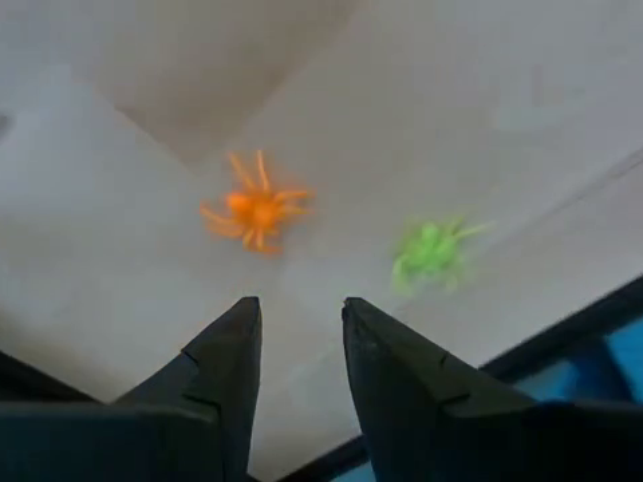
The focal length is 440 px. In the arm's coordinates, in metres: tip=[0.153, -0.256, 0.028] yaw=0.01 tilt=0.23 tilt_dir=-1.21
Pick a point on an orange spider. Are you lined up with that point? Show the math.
Orange spider: at (256, 208)
Where the gripper would land: (288, 239)
Offset right in the picture ≈ -0.011 m
Offset up in the picture ≈ 0.012 m
Picture right, in the arm's axes = (cos(yaw), sin(yaw)) = (cos(0.01), sin(0.01)) = (1.000, 0.010)
Picture up, in the arm's axes = (-sin(yaw), cos(yaw)) = (-0.010, 1.000)
Move = offset right × picture right + offset up × picture up = -0.011 × (1.000, 0.010) + 0.012 × (-0.010, 1.000) = (-0.011, 0.012) m
Target = tip + move = (0.153, -0.256) + (-0.011, 0.012) = (0.142, -0.244) m
Distance to move = √((-0.011)² + 0.012²) = 0.016 m
Lined up (within 0.02 m)? 0.016 < 0.02, so yes
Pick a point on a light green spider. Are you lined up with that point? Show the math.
Light green spider: at (429, 251)
Where the gripper would land: (288, 239)
Offset right in the picture ≈ 0.048 m
Offset up in the picture ≈ -0.006 m
Picture right, in the arm's axes = (cos(yaw), sin(yaw)) = (cos(0.01), sin(0.01)) = (1.000, 0.010)
Picture up, in the arm's axes = (-sin(yaw), cos(yaw)) = (-0.010, 1.000)
Move = offset right × picture right + offset up × picture up = 0.048 × (1.000, 0.010) + (-0.006) × (-0.010, 1.000) = (0.048, -0.006) m
Target = tip + move = (0.153, -0.256) + (0.048, -0.006) = (0.201, -0.262) m
Distance to move = √(0.048² + (-0.006)²) = 0.048 m
Lined up (within 0.02 m)? 0.048 ≥ 0.02, so no
